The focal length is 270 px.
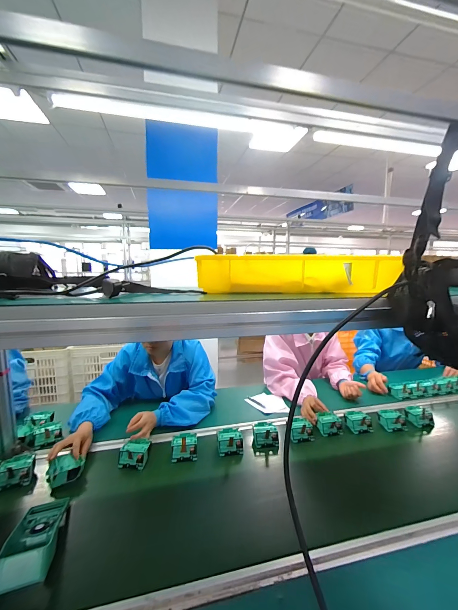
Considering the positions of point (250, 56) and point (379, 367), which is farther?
point (250, 56)

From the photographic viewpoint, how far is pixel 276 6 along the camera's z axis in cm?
169.5

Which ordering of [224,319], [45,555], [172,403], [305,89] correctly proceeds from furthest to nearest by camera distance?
[305,89], [224,319], [172,403], [45,555]

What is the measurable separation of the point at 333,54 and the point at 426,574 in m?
2.76

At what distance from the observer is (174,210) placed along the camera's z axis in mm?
1569

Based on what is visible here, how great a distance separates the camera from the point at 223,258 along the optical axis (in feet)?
1.73

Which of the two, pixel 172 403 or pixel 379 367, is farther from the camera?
pixel 379 367

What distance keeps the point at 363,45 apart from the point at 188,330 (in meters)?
2.40

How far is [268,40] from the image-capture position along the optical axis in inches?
71.14

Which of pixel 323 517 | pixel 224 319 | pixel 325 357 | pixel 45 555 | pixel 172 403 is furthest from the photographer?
pixel 325 357

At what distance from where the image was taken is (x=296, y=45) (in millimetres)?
1857

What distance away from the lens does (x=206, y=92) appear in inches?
79.61

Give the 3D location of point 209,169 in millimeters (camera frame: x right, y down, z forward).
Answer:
(-119, -820, 1610)

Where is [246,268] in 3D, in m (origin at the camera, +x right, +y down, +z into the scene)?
(0.036, -0.073, 0.534)

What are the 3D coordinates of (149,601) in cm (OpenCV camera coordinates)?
(-13.1, 48.8, 43.9)

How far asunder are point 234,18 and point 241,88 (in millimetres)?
415

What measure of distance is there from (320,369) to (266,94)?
2098 mm

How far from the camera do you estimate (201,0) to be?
1.59 m

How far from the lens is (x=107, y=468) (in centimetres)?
73.6

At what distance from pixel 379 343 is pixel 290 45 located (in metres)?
2.08

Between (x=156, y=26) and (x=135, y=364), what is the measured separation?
2.10 metres

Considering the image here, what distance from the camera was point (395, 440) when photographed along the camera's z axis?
0.85 m
